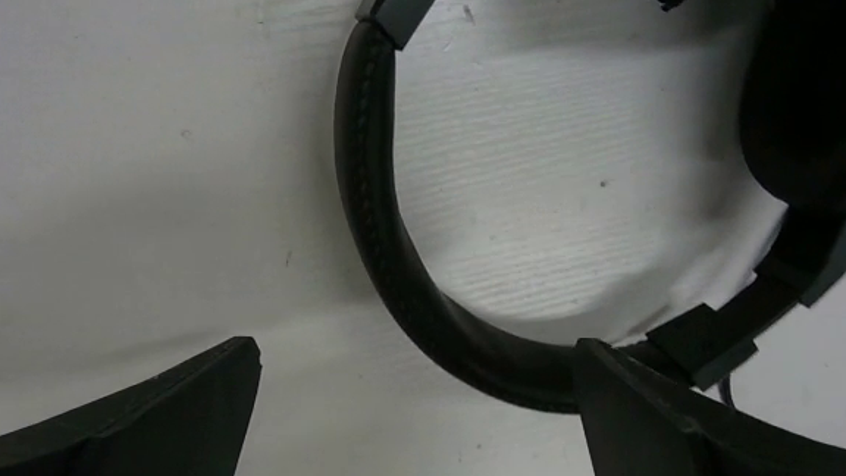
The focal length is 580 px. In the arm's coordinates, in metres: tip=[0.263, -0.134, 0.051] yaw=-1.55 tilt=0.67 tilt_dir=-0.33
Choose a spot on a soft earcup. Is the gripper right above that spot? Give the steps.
Soft earcup: pixel (826, 113)
Going straight down, the gripper lands at: (411, 331)
Error right in the picture ≈ 0.126 m
Error up in the picture ≈ 0.059 m
Picture right, in the arm's axes = (cos(yaw), sin(yaw)) = (cos(-1.55), sin(-1.55)) = (0.021, -1.000)
Picture up, in the arm's axes = (-sin(yaw), cos(yaw)) = (1.000, 0.021)
Move = error right · picture right + error up · picture up = 0.126 · (0.021, -1.000) + 0.059 · (1.000, 0.021) = (0.062, -0.125) m
Goal = tip + move = (0.263, -0.134) + (0.062, -0.125) = (0.325, -0.259) m
Length of the move = √(0.062² + (-0.125)²) = 0.140 m
Lined up (within 0.02 m)? 0.140 ≥ 0.02, so no
